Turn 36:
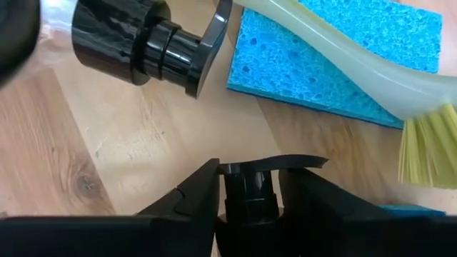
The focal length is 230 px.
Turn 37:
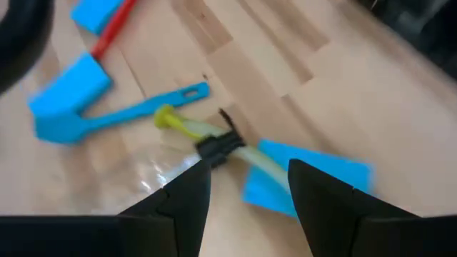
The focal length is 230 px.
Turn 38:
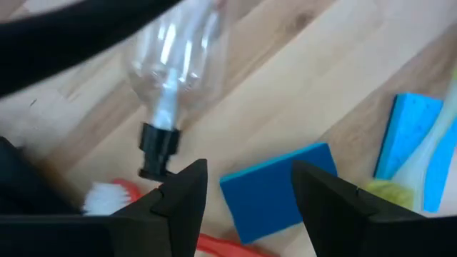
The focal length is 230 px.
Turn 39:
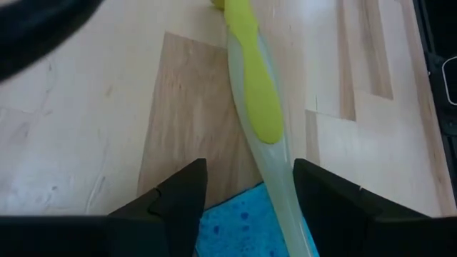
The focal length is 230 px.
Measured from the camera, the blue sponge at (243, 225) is 3.9 in away.
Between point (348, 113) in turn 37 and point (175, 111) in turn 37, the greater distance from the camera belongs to point (175, 111) in turn 37.
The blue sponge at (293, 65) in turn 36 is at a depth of 4.3 in.
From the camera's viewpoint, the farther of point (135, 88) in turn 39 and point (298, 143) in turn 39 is point (298, 143) in turn 39.
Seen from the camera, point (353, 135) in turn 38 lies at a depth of 8.8 in.
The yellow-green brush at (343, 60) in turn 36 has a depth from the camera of 4.1 in.
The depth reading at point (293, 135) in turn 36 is 4.8 in.
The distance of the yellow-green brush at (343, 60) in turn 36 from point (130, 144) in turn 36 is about 4.2 in.
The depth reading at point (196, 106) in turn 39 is 4.2 in.
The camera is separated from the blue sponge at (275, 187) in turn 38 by 8.4 in.
